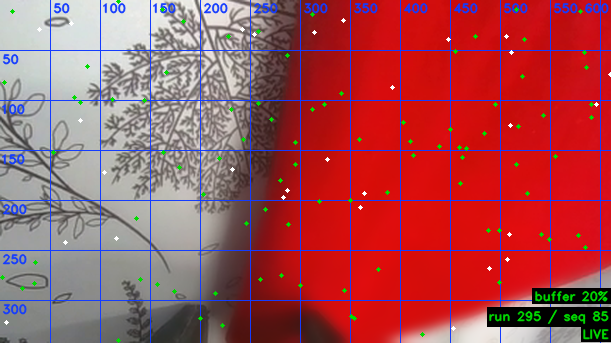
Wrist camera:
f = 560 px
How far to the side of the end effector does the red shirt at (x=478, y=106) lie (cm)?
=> right 6.4
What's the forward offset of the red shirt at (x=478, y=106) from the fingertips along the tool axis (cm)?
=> 4.9
